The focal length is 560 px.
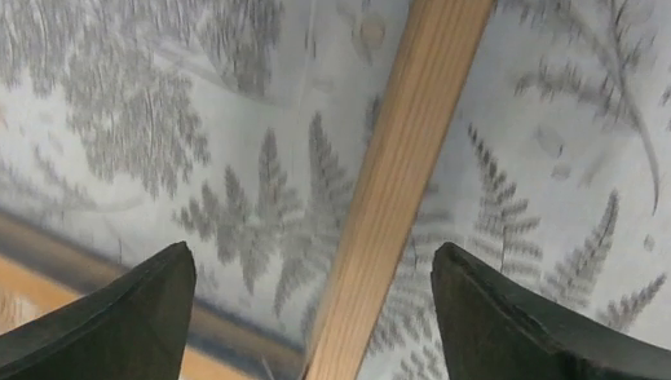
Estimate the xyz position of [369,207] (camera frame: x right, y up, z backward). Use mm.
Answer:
(9, -5, -158)

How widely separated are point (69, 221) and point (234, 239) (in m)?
0.075

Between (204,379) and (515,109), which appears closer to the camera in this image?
(515,109)

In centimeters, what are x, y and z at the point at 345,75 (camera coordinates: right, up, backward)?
(0.3, 3.4, -16.8)

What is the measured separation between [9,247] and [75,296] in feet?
0.132

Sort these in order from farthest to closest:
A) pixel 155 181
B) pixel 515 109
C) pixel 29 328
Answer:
pixel 155 181, pixel 515 109, pixel 29 328

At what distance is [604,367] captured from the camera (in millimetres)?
67

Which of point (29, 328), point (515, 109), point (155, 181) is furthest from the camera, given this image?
point (155, 181)

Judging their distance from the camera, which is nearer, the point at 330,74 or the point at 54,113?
the point at 330,74

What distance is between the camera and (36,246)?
0.729 ft

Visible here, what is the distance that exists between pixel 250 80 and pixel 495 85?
2.95 inches

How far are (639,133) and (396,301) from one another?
88mm

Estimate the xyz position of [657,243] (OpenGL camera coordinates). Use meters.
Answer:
(0.089, -0.015, -0.157)

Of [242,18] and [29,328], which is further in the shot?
[242,18]

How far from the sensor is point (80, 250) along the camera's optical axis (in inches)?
8.72

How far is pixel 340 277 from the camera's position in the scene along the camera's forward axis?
16.9cm

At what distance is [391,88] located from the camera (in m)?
0.149

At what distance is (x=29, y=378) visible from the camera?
0.064 metres

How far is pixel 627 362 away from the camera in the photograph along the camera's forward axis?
0.235 feet

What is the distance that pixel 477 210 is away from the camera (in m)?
0.169

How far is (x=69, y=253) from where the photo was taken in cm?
22.0

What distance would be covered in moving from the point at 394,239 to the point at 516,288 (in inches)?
2.10

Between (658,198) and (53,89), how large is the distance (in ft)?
0.660
